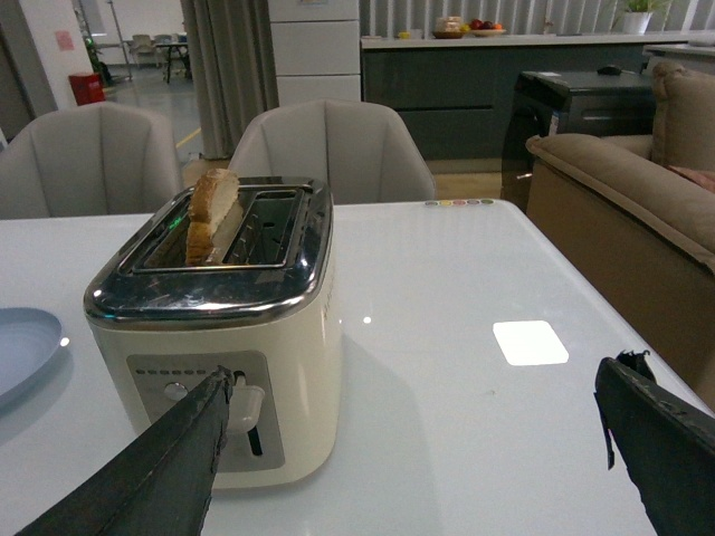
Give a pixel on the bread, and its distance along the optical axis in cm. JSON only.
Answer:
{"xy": [212, 210], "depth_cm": 32.8}

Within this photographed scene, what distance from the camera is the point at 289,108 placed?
1.050m

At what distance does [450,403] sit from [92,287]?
0.327 meters

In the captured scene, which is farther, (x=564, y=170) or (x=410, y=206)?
(x=564, y=170)

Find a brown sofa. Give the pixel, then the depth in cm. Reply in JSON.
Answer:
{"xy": [626, 191], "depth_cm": 117.1}

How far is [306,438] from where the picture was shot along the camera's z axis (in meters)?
0.315

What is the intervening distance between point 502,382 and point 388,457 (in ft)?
0.497

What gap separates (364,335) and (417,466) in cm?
18.3

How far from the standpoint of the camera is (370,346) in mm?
515

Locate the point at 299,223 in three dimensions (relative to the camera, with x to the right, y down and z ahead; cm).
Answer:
(-4.6, -3.9, 35.2)

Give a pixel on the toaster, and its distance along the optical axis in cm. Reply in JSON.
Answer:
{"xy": [212, 323], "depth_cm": 25.0}

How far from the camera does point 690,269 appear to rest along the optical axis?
0.952 meters

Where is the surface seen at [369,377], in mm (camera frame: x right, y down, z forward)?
(11, 111, 470)

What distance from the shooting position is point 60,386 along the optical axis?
1.524 ft

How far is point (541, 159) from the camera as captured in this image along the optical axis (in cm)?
165.1

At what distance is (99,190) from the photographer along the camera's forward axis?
104.5 cm

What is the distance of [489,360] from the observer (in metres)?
0.492

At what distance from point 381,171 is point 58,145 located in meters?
0.752

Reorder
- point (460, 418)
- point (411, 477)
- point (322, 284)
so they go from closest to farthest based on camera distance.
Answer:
1. point (322, 284)
2. point (411, 477)
3. point (460, 418)

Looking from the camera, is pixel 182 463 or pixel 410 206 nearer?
pixel 182 463
